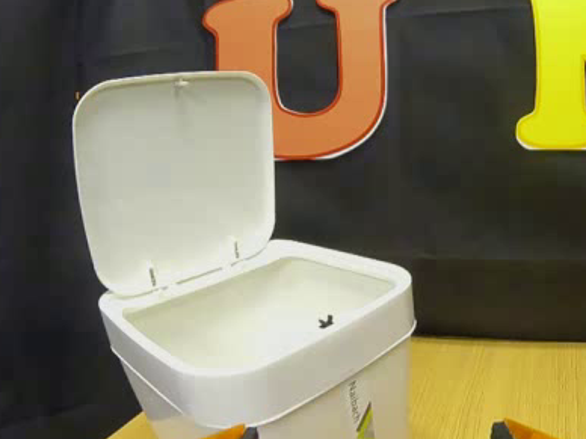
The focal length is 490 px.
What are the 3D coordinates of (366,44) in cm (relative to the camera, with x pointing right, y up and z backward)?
(9.0, 26.8, -60.7)

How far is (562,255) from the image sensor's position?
0.565 metres

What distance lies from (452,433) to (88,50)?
89.3 cm

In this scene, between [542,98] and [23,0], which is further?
[23,0]

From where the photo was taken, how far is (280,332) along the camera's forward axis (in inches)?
18.83

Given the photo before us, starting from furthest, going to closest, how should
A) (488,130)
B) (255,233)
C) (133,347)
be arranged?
(488,130)
(255,233)
(133,347)

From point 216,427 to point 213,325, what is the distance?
17.9 centimetres

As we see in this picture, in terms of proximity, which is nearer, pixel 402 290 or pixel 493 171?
pixel 402 290

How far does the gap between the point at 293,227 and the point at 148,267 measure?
1.107 ft

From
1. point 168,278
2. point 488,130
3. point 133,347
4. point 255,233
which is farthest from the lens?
point 488,130

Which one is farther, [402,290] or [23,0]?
[23,0]

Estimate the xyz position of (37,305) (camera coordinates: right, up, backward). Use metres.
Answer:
(-0.470, -0.166, -0.776)

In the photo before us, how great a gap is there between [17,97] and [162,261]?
55.9 centimetres

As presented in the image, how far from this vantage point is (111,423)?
34.74 inches

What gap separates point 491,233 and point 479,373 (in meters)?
0.231

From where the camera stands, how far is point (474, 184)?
1.934ft

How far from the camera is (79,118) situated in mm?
316

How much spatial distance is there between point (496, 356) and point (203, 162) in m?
0.531

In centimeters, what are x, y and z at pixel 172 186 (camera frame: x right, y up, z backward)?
(-10.0, 3.1, -39.3)

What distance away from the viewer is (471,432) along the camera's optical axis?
0.494 m

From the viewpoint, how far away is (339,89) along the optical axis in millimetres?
634

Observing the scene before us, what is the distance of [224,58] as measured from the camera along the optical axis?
69.1 centimetres

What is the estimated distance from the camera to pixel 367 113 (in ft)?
2.053
